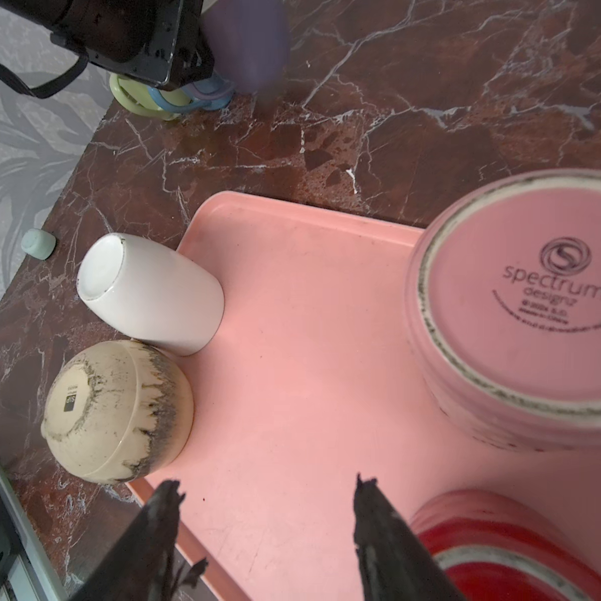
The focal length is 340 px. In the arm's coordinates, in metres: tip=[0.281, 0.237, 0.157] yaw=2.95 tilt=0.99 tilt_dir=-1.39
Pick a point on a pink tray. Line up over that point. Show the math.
Pink tray: at (316, 409)
Where the gripper would land: (378, 482)
Error right in the picture ≈ -0.038 m
Error up in the picture ≈ 0.043 m
Picture right, in the arm's axes = (cos(yaw), sin(yaw)) = (cos(2.95), sin(2.95)) = (-0.982, 0.190)
Picture up, in the arm's axes = (-sin(yaw), cos(yaw)) = (-0.190, -0.982)
Move = error right * picture right + error up * picture up = -0.038 * (-0.982, 0.190) + 0.043 * (-0.190, -0.982) = (0.029, -0.049) m
Target = tip + move = (0.281, 0.237) + (0.029, -0.049) = (0.310, 0.188) m
Distance to move = sqrt(0.029^2 + (-0.049)^2) = 0.057 m
Lined up to begin with (within 0.02 m)? 0.057 >= 0.02, so no
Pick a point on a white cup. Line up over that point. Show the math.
White cup: at (145, 289)
Where the gripper would land: (378, 482)
Error right in the picture ≈ -0.133 m
Error up in the picture ≈ 0.118 m
Picture right, in the arm's axes = (cos(yaw), sin(yaw)) = (cos(2.95), sin(2.95)) = (-0.982, 0.190)
Picture up, in the arm's axes = (-sin(yaw), cos(yaw)) = (-0.190, -0.982)
Move = error right * picture right + error up * picture up = -0.133 * (-0.982, 0.190) + 0.118 * (-0.190, -0.982) = (0.108, -0.141) m
Target = tip + move = (0.281, 0.237) + (0.108, -0.141) = (0.389, 0.096) m
Distance to move = sqrt(0.108^2 + (-0.141)^2) = 0.178 m
Lined up to begin with (within 0.02 m)? 0.178 >= 0.02, so no
